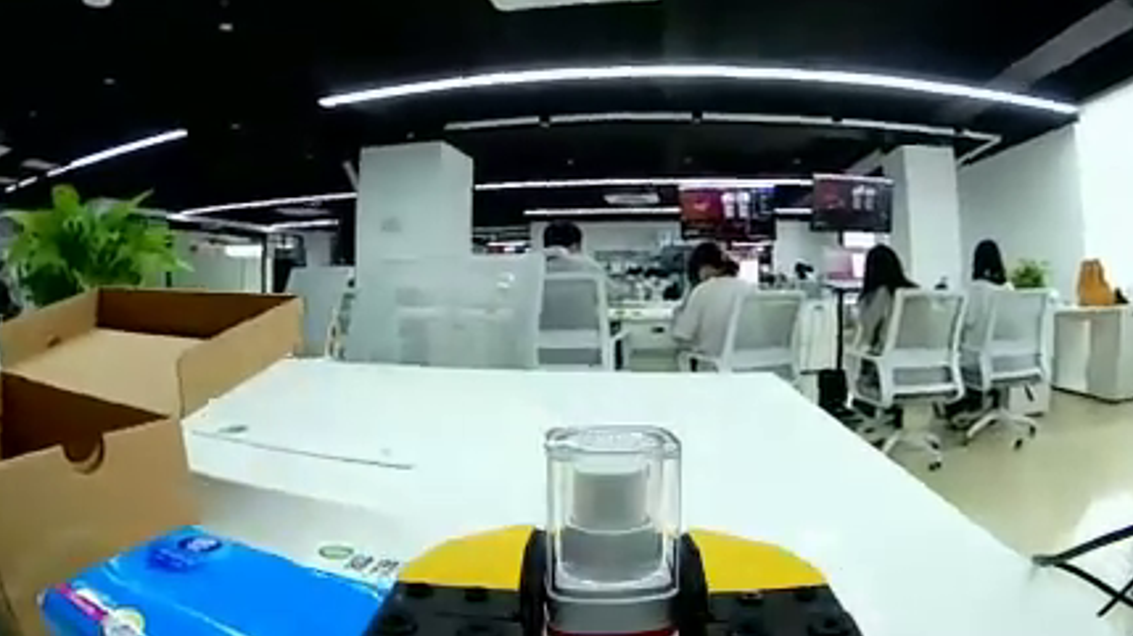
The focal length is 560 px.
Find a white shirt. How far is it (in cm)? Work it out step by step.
Location: (701, 323)
Edges: (690, 350), (726, 277)
Apparent size = √((726 - 690)² + (350 - 277)²) = 81 px
Actual size ≈ 40.9 cm
Distance = focal length × actual size / apparent size = 560 × 40.9 / 81 = 282.8 cm
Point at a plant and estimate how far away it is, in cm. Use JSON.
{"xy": [1031, 273], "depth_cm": 317.9}
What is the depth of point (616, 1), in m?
3.01
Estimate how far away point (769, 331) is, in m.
2.66
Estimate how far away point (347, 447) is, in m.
0.52
